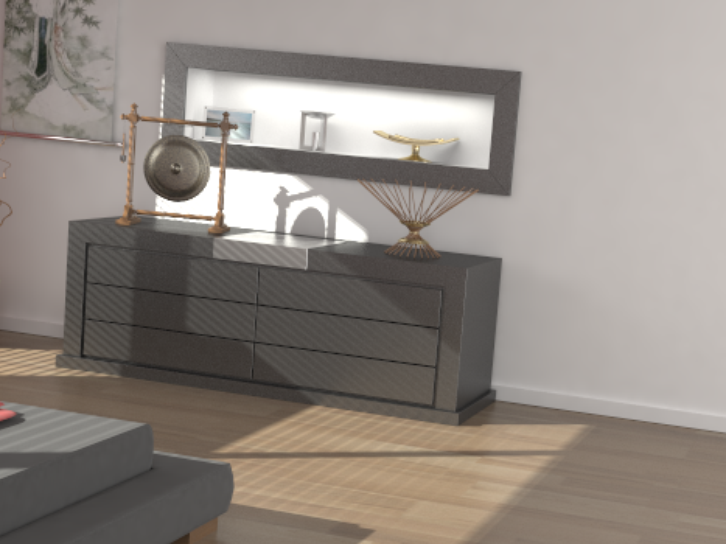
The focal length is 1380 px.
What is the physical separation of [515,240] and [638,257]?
1.70ft

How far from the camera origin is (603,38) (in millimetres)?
5489

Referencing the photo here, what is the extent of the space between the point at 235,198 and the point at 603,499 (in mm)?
2457

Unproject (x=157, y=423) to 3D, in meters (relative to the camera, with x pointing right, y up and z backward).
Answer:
(-0.72, -0.54, -4.99)

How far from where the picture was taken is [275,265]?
547cm

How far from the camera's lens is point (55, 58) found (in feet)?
20.9

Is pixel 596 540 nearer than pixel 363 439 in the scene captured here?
Yes

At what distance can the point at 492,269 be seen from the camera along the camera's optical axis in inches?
218

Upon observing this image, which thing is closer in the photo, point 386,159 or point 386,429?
point 386,429

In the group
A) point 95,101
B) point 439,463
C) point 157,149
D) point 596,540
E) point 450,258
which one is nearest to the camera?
point 596,540

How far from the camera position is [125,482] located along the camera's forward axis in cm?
357

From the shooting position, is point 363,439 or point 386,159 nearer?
point 363,439

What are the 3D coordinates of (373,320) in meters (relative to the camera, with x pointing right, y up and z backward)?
(0.04, -0.19, -5.35)

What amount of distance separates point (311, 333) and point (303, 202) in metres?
0.79

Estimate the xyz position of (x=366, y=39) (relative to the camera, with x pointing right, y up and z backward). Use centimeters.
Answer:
(2, 98, -585)

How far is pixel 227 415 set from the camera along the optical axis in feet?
17.0

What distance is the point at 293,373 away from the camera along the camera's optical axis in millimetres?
5491

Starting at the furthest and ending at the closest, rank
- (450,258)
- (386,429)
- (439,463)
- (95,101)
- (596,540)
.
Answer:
(95,101), (450,258), (386,429), (439,463), (596,540)

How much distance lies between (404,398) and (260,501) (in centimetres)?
131

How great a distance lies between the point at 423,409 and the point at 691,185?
4.57 ft

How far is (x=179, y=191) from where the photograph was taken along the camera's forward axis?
230 inches

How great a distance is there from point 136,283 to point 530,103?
1760mm

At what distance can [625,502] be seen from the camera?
4.33 metres
